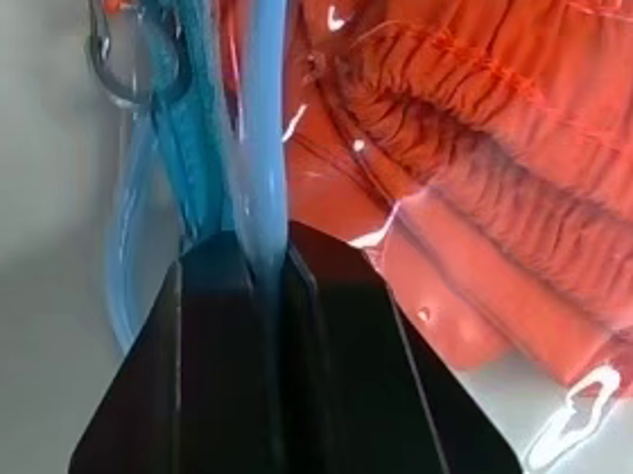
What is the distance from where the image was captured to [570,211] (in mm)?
123

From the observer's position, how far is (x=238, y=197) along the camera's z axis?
84 mm

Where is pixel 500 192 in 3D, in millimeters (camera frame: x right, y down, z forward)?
(24, -6, 122)

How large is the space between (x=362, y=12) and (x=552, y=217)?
0.037m

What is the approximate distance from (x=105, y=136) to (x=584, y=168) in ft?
0.207

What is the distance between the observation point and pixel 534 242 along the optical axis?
0.126 m

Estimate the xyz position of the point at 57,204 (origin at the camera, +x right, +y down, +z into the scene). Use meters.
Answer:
(-0.035, -0.004, 0.119)

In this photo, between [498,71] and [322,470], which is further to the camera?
[498,71]

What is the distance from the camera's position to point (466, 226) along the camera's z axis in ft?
0.415

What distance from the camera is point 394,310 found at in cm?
7.6

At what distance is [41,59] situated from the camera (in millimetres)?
122

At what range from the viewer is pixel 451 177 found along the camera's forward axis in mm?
122

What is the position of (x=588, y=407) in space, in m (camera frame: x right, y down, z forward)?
(0.041, 0.026, 0.146)

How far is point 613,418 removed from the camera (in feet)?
0.490

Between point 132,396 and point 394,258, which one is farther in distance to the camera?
point 394,258

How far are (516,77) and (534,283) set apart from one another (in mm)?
31

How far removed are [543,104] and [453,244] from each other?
0.024 meters

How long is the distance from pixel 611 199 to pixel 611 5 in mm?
26

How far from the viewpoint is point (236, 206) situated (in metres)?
0.085

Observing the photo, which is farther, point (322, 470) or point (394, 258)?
point (394, 258)
